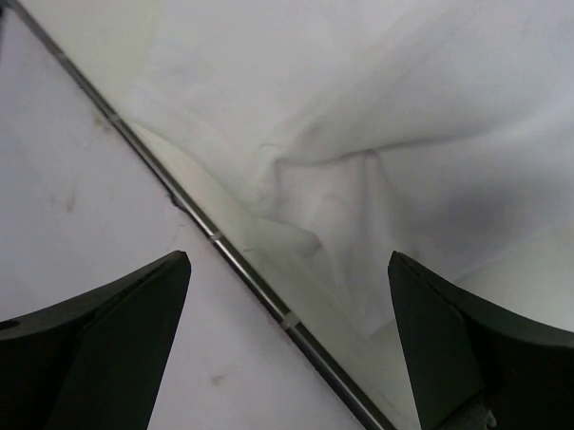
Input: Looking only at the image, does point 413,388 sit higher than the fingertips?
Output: No.
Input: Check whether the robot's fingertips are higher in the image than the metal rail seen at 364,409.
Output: Yes.
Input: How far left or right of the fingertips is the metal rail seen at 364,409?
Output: 1.6 inches right, roughly.
